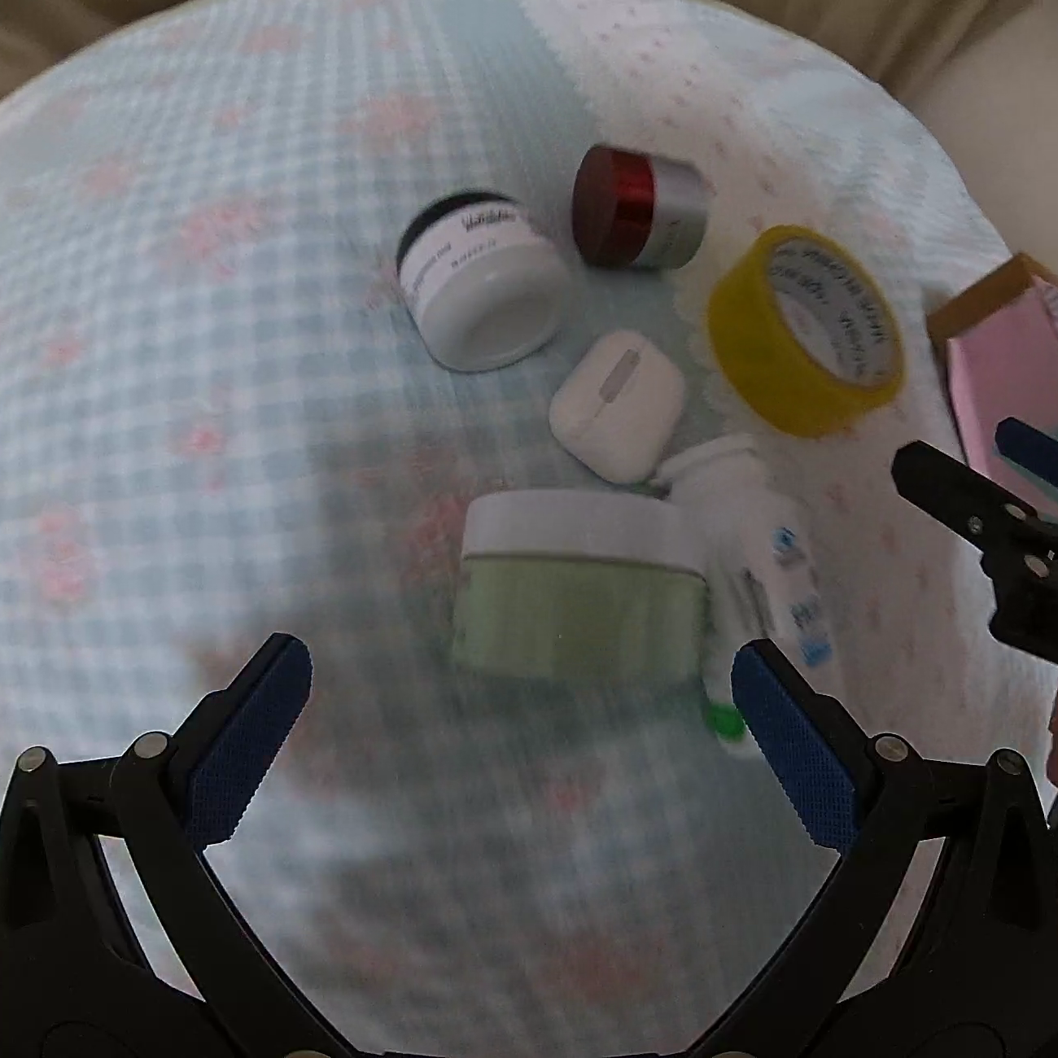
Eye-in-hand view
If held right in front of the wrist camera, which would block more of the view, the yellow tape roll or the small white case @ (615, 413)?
The yellow tape roll
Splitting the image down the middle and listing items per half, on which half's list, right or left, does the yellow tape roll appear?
Right
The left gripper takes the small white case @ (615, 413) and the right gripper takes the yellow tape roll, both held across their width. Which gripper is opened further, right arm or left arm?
Right arm
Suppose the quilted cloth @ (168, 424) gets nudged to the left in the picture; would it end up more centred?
No
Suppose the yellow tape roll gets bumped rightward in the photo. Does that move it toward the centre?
No
